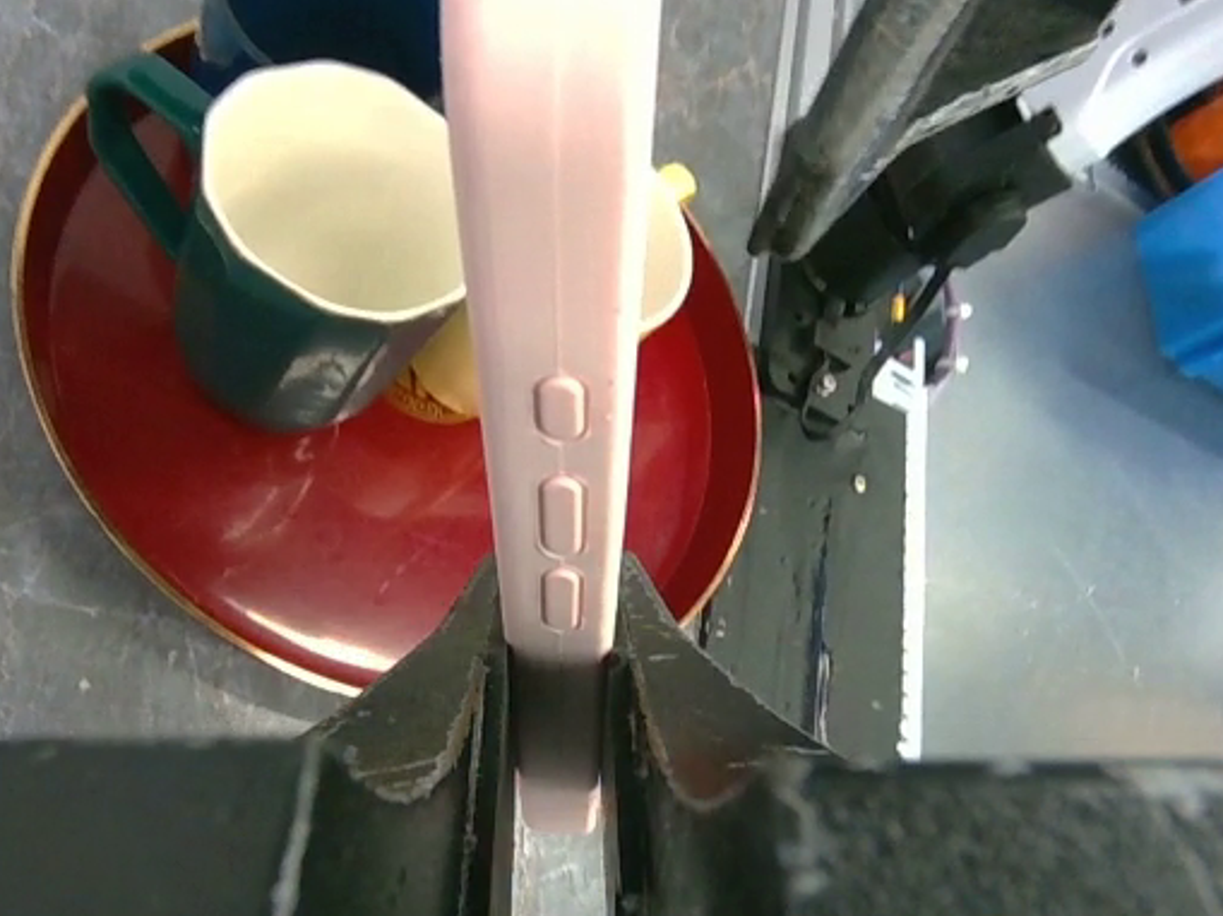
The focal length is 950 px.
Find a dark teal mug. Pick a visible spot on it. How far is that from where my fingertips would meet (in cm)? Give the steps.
Where the fingertips would meet: pixel (563, 573), depth ~ 14.9 cm
Dark teal mug: pixel (311, 246), depth ~ 25.0 cm
Ahead = object depth - fingertip depth = 25.0 - 14.9 = 10.1 cm
Right of the fingertips ~ -6.8 cm
Down from the fingertips ~ -7.4 cm
Distance = sqrt(ahead**2 + right**2 + down**2) = sqrt(10.1**2 + (-6.8)**2 + (-7.4)**2) = 14.2 cm
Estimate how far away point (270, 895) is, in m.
0.036
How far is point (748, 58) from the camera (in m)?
0.580
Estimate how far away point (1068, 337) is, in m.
0.644
